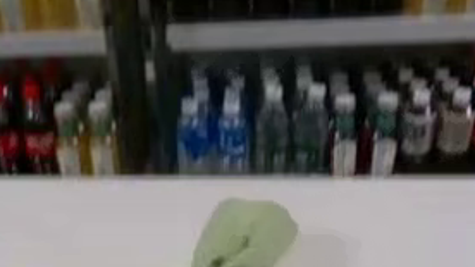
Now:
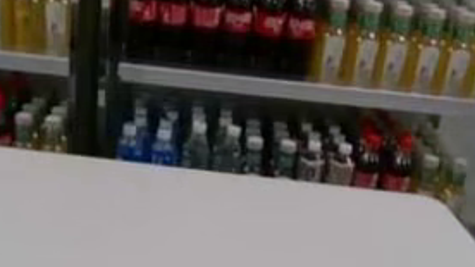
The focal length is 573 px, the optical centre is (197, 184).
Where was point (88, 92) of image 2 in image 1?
[134, 68]
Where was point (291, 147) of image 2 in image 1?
[391, 103]
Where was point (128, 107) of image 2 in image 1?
[184, 79]
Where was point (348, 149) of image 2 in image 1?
[465, 95]
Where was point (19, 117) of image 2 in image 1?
[59, 110]
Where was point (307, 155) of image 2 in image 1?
[412, 110]
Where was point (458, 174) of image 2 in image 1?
out of view
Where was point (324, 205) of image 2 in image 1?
out of view
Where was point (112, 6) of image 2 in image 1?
out of view
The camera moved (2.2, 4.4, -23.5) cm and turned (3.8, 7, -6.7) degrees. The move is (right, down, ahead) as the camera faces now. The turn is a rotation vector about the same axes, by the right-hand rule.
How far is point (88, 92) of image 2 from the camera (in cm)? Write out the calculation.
Match in image 1: (134, 68)
Lens distortion: small
With the camera's turn undone = (134, 68) rotated by (-3.8, -7, 6.7) degrees = (75, 94)
Parallax in x = 75 - 88 = -13 px
Pixels from centre = 75 - 197 = -122 px
Depth = (focal length × move right - pixels from centre × move ahead) / parallax = (573 × 2.2 - (-122) × (-23.5)) / (-13) = (1260.6 - 2867) / (-13) = -1606.4 / (-13) = 123.6 cm
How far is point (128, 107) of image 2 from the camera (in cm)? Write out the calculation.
Match in image 1: (184, 79)
Lens distortion: small
With the camera's turn undone = (184, 79) rotated by (-3.8, -7, 6.7) degrees = (124, 112)
Parallax in y = 112 - 107 = 5 px, too small to triangulate
Depth by eye ≈ 147.1 cm
